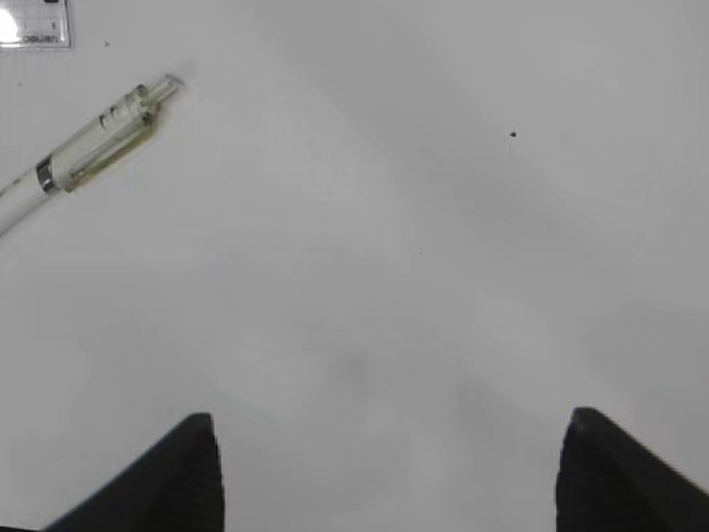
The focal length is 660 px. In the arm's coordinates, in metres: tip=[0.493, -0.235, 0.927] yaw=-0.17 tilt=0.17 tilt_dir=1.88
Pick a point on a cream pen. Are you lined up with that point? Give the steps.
Cream pen: at (67, 149)
Spot straight below the gripper: (407, 261)
Error right in the picture ~ -0.125 m
Error up in the picture ~ 0.041 m
Picture right, in the arm's axes = (cos(yaw), sin(yaw)) = (cos(-0.17), sin(-0.17)) = (0.986, -0.169)
Picture up, in the arm's axes = (-sin(yaw), cos(yaw)) = (0.169, 0.986)
Move = error right * picture right + error up * picture up = -0.125 * (0.986, -0.169) + 0.041 * (0.169, 0.986) = (-0.116, 0.062) m
New position = tip + move = (0.493, -0.235) + (-0.116, 0.062) = (0.377, -0.173) m
Distance to move = sqrt((-0.116)**2 + 0.062**2) = 0.132 m
Lined up (within 0.02 m)? 0.132 >= 0.02, so no
